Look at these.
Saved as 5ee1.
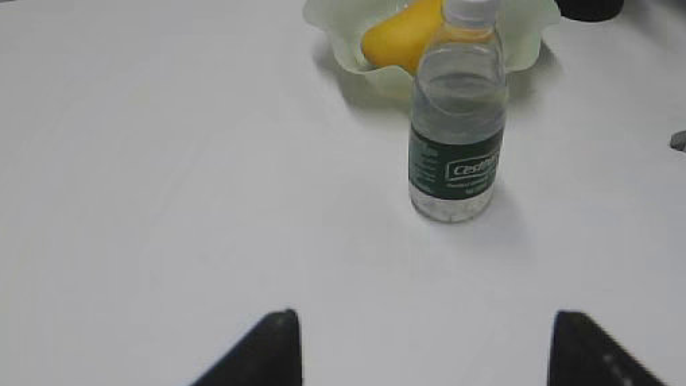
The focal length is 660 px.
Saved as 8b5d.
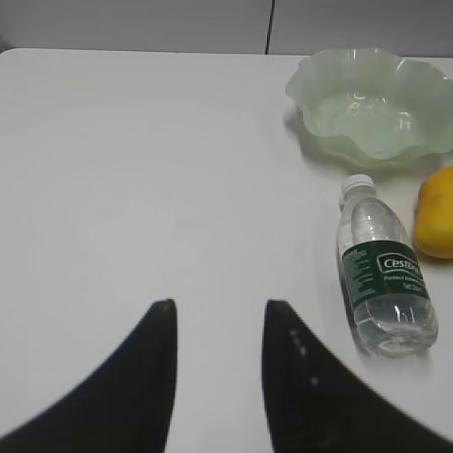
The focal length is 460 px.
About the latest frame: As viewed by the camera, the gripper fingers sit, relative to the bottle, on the left.
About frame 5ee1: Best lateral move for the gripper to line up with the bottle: right.
